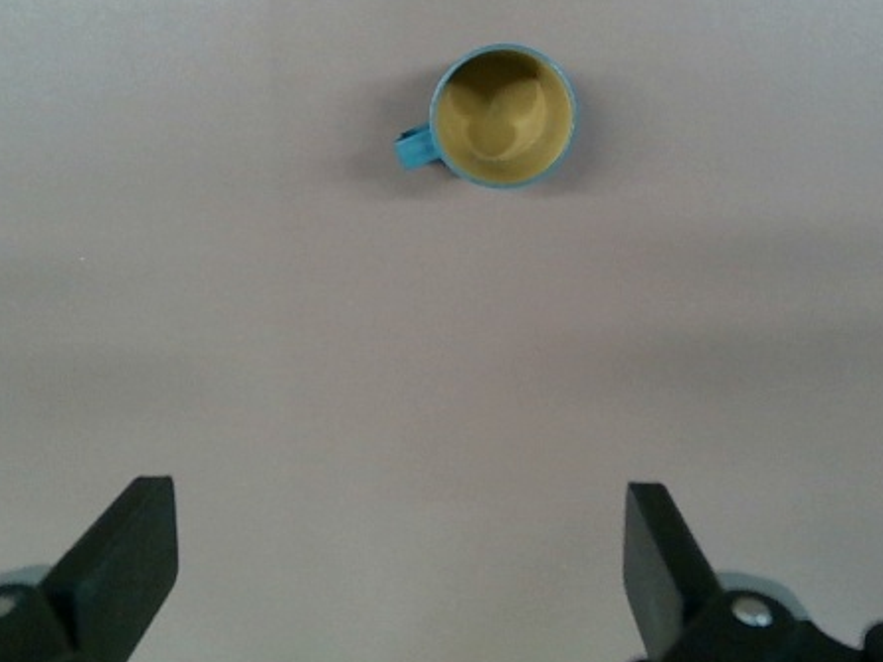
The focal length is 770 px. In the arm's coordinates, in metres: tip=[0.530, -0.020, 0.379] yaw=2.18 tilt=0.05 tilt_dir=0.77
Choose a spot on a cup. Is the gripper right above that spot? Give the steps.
Cup: at (499, 125)
Going straight down, the gripper lands at: (433, 214)
Gap right in the image ≈ 0.047 m
Gap up in the image ≈ 0.061 m
Image right, in the arm's axes = (cos(yaw), sin(yaw)) = (cos(2.18), sin(2.18)) = (-0.572, 0.820)
Image up, in the arm's axes = (-sin(yaw), cos(yaw)) = (-0.820, -0.572)
Move = gap right * image right + gap up * image up = 0.047 * (-0.572, 0.820) + 0.061 * (-0.820, -0.572) = (-0.077, 0.004) m
New position = tip + move = (0.530, -0.020) + (-0.077, 0.004) = (0.453, -0.016) m
Distance to move = sqrt((-0.077)^2 + 0.004^2) = 0.077 m
Lined up (within 0.02 m)? 0.077 >= 0.02, so no
